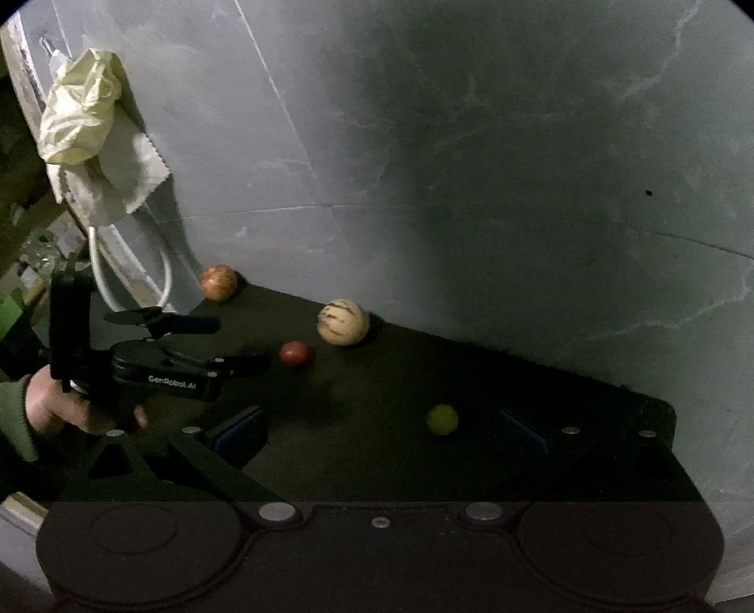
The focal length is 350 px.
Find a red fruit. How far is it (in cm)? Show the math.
Position in the image: (293, 352)
Opposite edges: (279, 353), (311, 353)
Size in pixels = 311 − 279 = 32 px
Real size ≈ 3.6 cm
Depth = focal length × real size ÷ size in pixels = 350 × 3.6 ÷ 32 = 39.4 cm
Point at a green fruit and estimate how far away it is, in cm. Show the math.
Position in the image: (442, 418)
Opposite edges: (426, 420), (459, 420)
Size in pixels = 459 − 426 = 33 px
Real size ≈ 2.7 cm
Depth = focal length × real size ÷ size in pixels = 350 × 2.7 ÷ 33 = 28.6 cm
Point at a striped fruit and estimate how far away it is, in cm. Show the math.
Position in the image: (343, 322)
Opposite edges: (316, 322), (370, 322)
Size in pixels = 370 − 316 = 54 px
Real size ≈ 5.6 cm
Depth = focal length × real size ÷ size in pixels = 350 × 5.6 ÷ 54 = 36.3 cm
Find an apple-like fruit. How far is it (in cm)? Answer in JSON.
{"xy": [218, 282], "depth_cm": 53.4}
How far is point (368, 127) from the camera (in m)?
0.229
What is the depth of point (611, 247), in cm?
18.5
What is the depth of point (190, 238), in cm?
62.3
